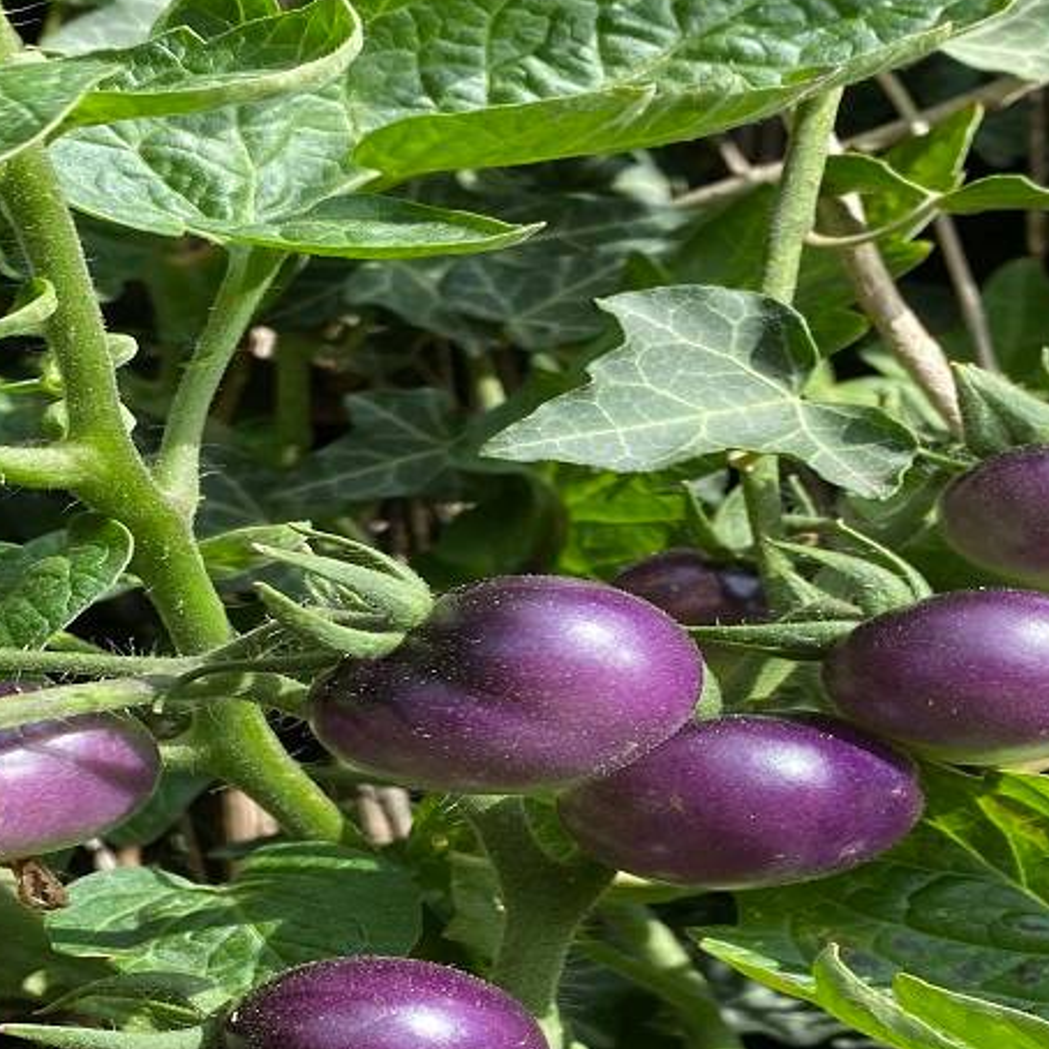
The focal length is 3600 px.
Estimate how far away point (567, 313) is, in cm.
37.9
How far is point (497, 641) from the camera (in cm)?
25.7
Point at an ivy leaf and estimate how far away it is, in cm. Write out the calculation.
Position in the image: (708, 393)
Edges: (493, 440), (906, 430)
Size in the image = √((906 − 493)² + (440 − 430)²) = 413 px
Real size ≈ 3.7 cm
Distance from the camera = focal length × real size / size in the image = 3600 × 3.7 / 413 = 32.3 cm
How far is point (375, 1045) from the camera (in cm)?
25.9
